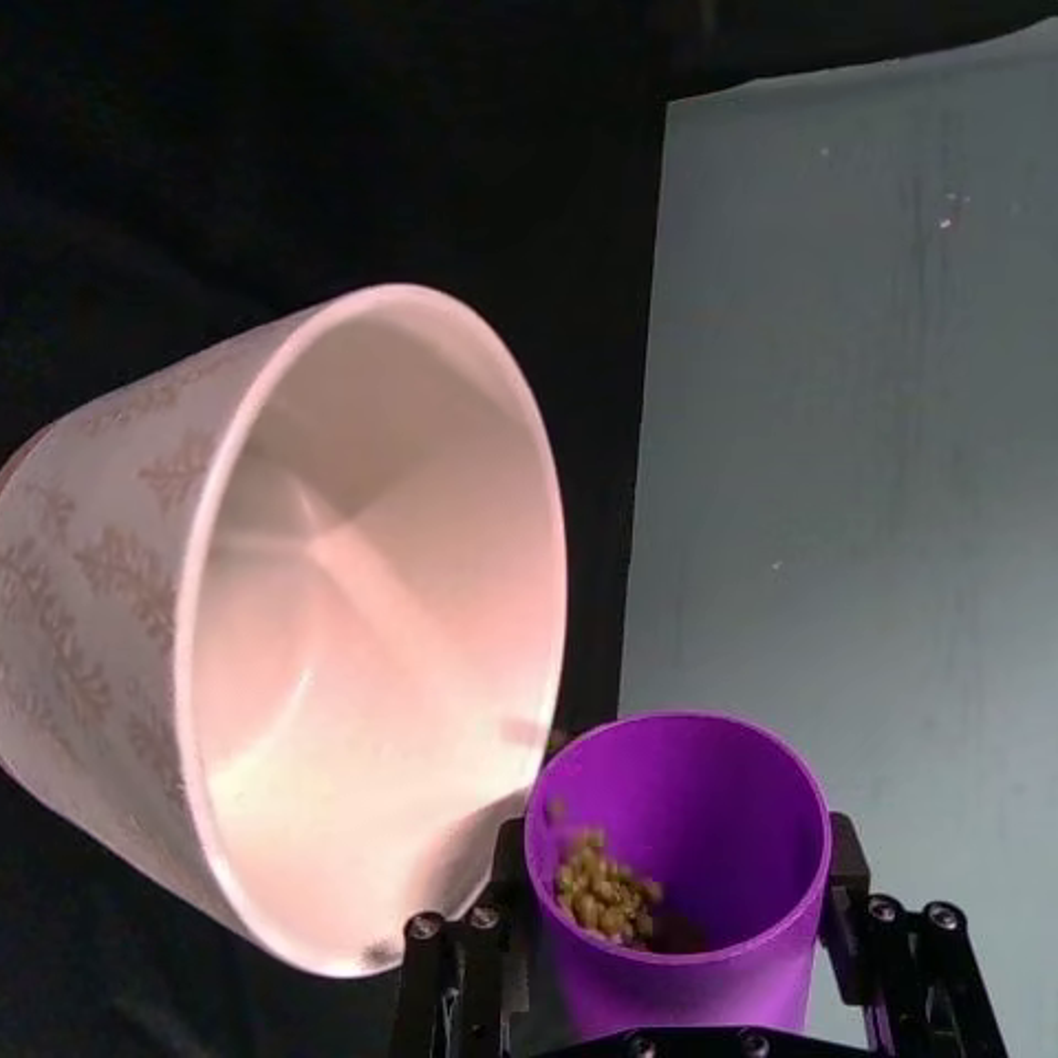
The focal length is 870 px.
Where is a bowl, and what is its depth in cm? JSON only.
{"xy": [355, 620], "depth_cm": 24.1}
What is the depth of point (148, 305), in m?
0.20
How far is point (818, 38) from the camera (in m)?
0.77
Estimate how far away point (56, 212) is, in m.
0.18
